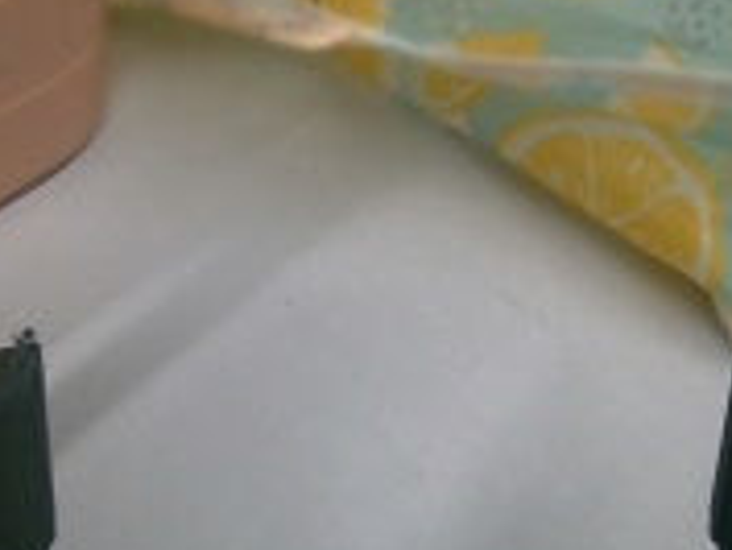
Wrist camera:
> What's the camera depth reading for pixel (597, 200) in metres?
roughly 0.186 m
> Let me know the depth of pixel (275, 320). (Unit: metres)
roughly 0.167 m
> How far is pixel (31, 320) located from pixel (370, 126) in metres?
roughly 0.086 m
